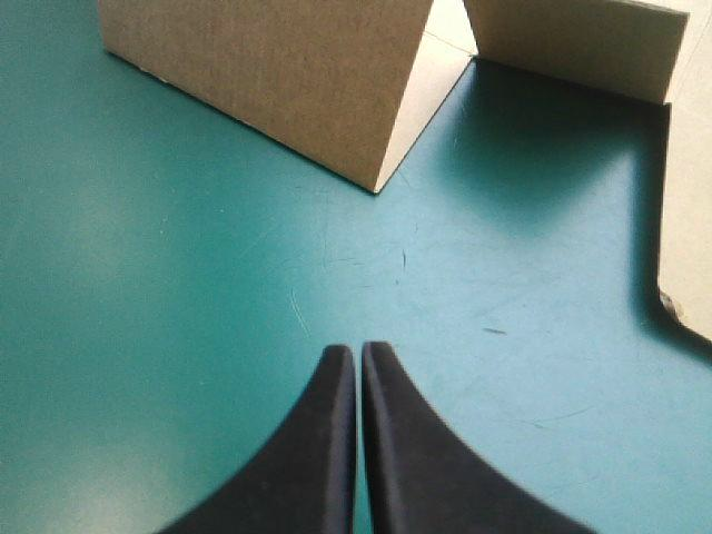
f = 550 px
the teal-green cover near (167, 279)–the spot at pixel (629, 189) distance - 22.4 centimetres.
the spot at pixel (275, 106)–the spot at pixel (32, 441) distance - 18.0 centimetres.
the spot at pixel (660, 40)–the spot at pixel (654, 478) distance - 18.5 centimetres.
